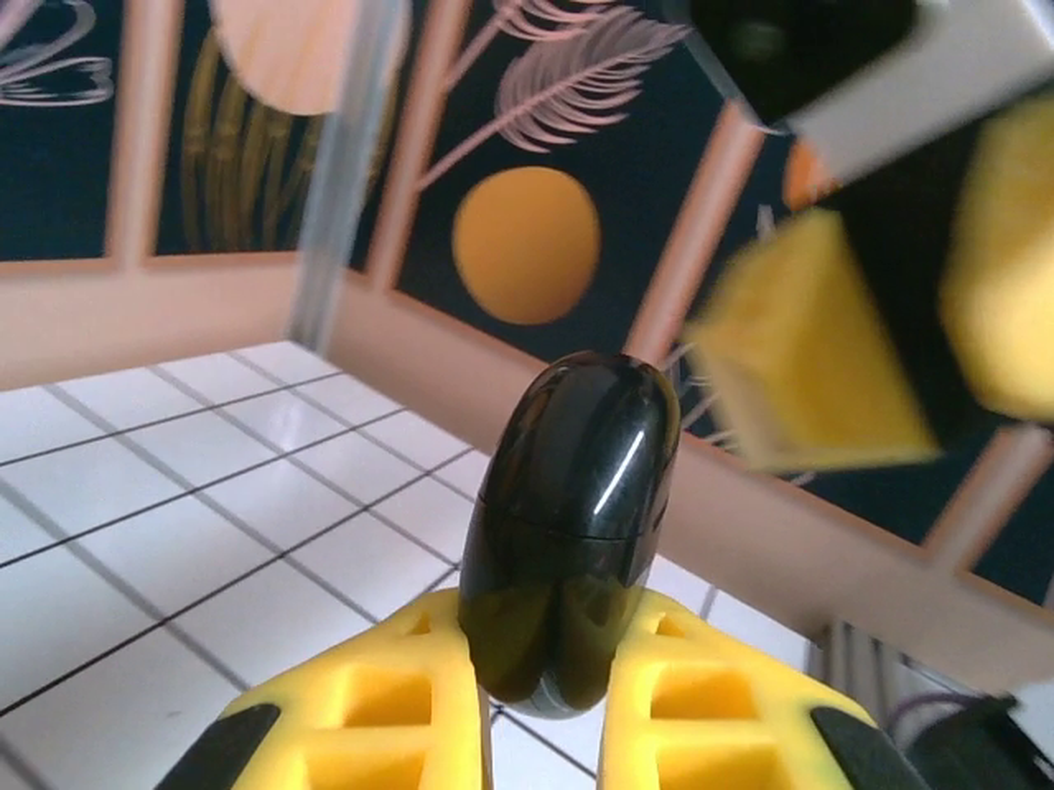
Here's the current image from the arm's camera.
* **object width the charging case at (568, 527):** 2.2 centimetres
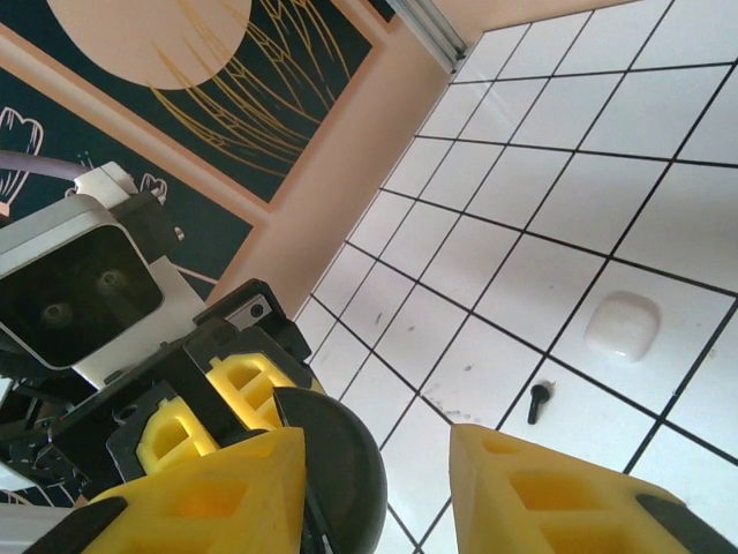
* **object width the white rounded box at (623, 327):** 4.9 centimetres
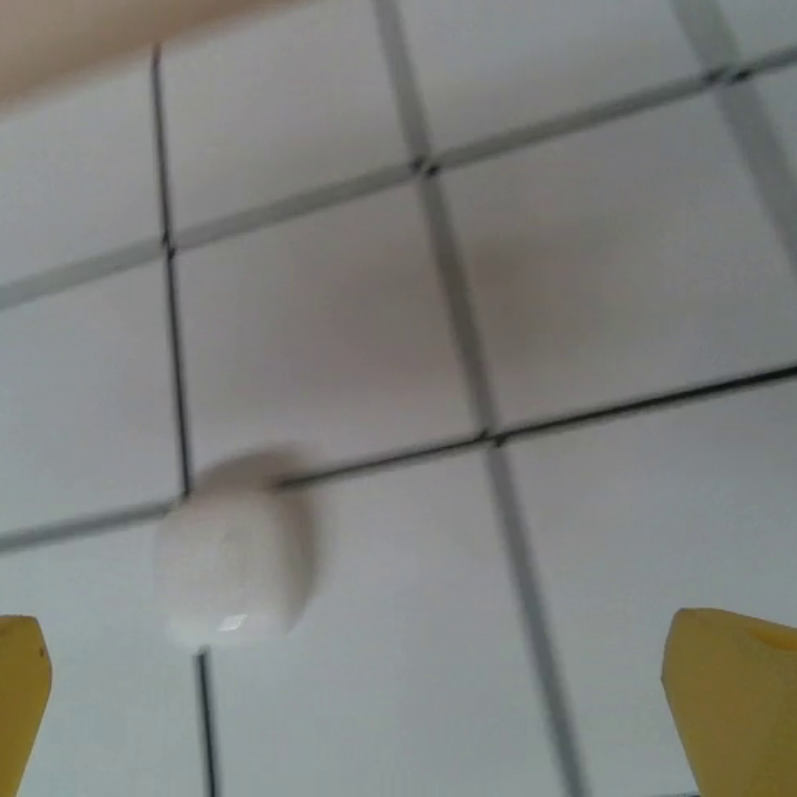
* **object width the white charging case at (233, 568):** 4.5 centimetres
